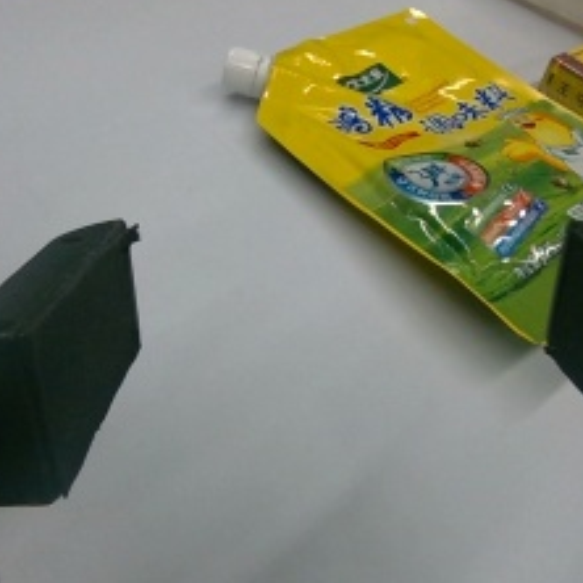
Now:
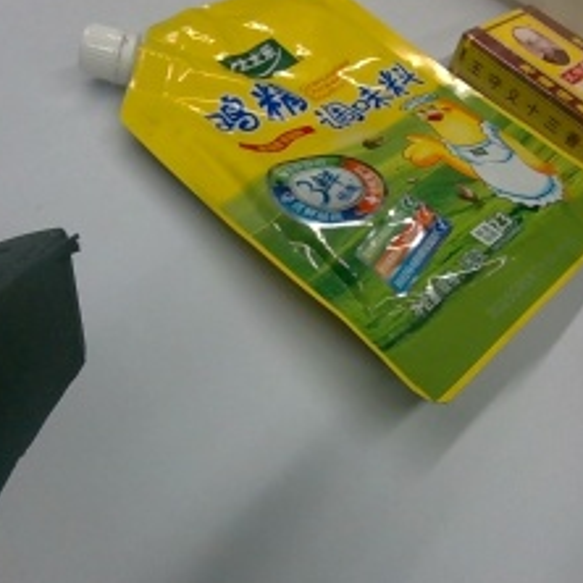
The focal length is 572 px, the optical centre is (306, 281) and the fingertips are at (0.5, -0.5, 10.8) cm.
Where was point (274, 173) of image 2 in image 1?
[389, 163]
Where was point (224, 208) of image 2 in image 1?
[347, 189]
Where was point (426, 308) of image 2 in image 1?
[527, 272]
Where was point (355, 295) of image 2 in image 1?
[464, 259]
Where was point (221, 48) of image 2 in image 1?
[337, 70]
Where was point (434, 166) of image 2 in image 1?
[530, 161]
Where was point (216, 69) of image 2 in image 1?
[334, 86]
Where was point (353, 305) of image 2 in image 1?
[462, 267]
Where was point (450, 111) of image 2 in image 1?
[541, 120]
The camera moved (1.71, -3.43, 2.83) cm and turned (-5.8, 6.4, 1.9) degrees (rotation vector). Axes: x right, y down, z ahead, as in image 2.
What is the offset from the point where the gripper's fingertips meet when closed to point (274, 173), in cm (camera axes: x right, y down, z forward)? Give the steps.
Same point in image 1: (389, 163)
Lens distortion: small
With the camera's turn undone = (389, 163) rotated by (5.8, -6.4, -1.9) degrees = (321, 101)
Disparity in y = 101 - 173 = -72 px
Pixels from centre = 101 - 281 = -180 px
Depth = (focal length * move down - pixels from centre * move ahead) / disparity = (572 * (-3.43) - (-180) * 2.83) / (-72) = (-1961.96 - (-509.4)) / (-72) = -1452.56 / (-72) = 20.2 cm
Right of the camera = (x - centre x) * depth / focal length = (274 - 306) * 20.2 / 572 = -1.1 cm
Down from the camera = (y - centre y) * depth / focal length = (173 - 281) * 20.2 / 572 = -3.8 cm
Offset = (right, down, depth) - fingertips = (-1.1, -3.8, 20.2) - (0.5, -0.5, 10.8) = (-1.6, -3.3, 9.4) cm
Would closing now pinch that exact spot? no
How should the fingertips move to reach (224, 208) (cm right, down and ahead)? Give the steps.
Same point in image 1: (347, 189)
Lens distortion: small
With the camera's turn undone = (347, 189) rotated by (5.8, -6.4, -1.9) degrees = (279, 128)
Disparity in y = 128 - 208 = -80 px
Pixels from centre = 128 - 281 = -153 px
Depth = (focal length * move down - pixels from centre * move ahead) / disparity = (572 * (-3.43) - (-153) * 2.83) / (-80) = (-1961.96 - (-432.99)) / (-80) = -1528.97 / (-80) = 19.1 cm
Right of the camera = (x - centre x) * depth / focal length = (224 - 306) * 19.1 / 572 = -2.7 cm
Down from the camera = (y - centre y) * depth / focal length = (208 - 281) * 19.1 / 572 = -2.4 cm
Offset = (right, down, depth) - fingertips = (-2.7, -2.4, 19.1) - (0.5, -0.5, 10.8) = (-3.2, -1.9, 8.3) cm
Would closing now pinch that exact spot? no
